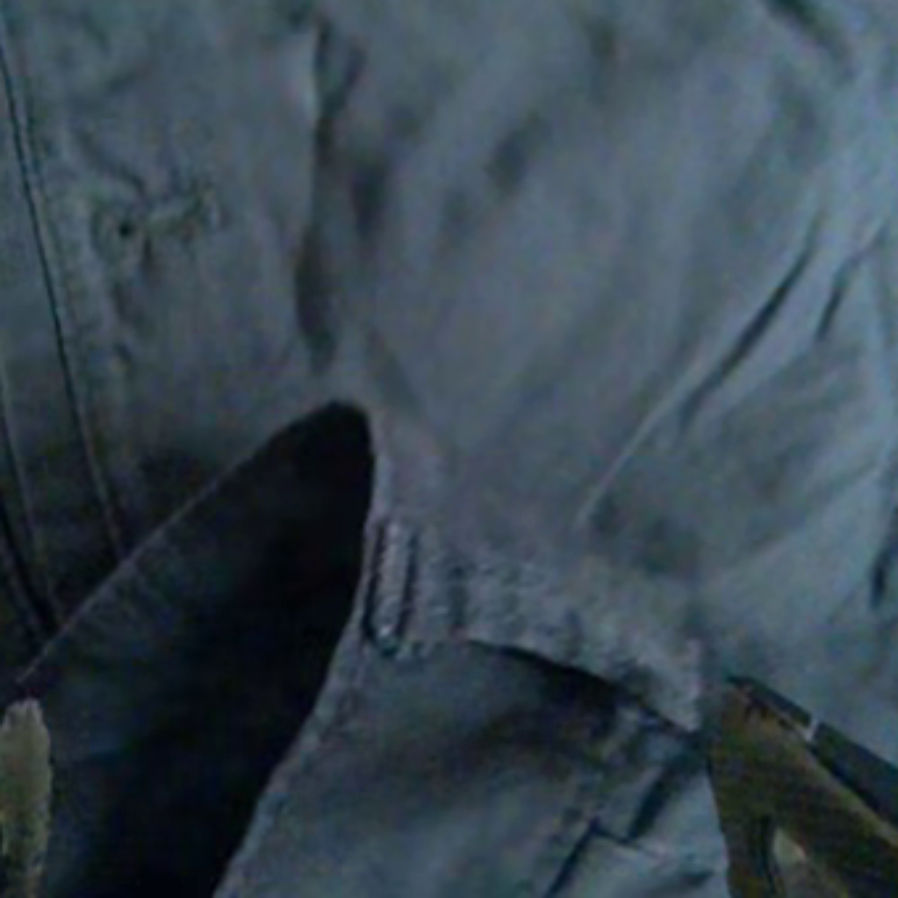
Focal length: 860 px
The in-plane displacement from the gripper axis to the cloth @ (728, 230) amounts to 6.9 centimetres to the right and 3.2 centimetres up.
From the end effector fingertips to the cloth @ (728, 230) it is 12.8 centimetres.
